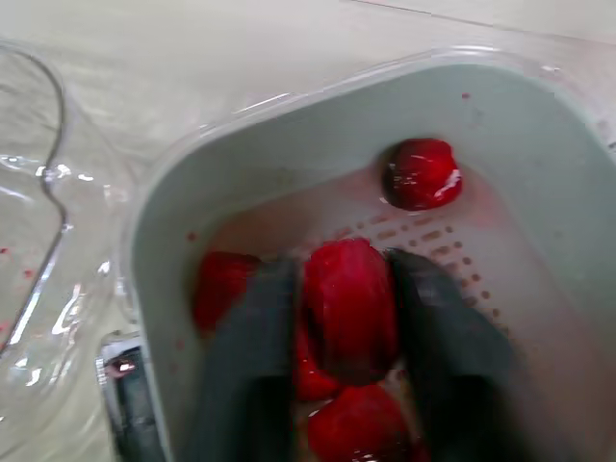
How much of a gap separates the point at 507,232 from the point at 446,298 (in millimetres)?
102

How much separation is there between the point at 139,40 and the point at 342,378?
22.8 cm

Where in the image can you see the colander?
(520, 144)

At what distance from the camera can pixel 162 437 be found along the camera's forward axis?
0.273 ft

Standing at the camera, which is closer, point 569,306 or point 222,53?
point 569,306

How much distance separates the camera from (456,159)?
6.17 inches

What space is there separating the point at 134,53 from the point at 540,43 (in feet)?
0.758

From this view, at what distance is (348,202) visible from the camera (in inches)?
6.22

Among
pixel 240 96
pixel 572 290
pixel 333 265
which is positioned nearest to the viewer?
pixel 333 265

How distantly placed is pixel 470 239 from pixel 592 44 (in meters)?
0.151

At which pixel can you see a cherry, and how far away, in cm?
(348, 317), 7.6 cm

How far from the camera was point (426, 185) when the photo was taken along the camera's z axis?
0.143 metres

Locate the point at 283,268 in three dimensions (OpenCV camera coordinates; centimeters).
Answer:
(-0.6, 0.8, 8.3)

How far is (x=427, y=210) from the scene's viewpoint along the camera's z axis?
0.155 metres

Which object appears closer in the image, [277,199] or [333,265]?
[333,265]

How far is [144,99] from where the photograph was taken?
0.203 meters

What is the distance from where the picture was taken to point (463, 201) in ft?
0.522

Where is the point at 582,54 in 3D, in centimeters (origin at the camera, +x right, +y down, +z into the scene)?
(15.1, -9.8, 20.7)

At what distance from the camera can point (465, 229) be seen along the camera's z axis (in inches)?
6.13
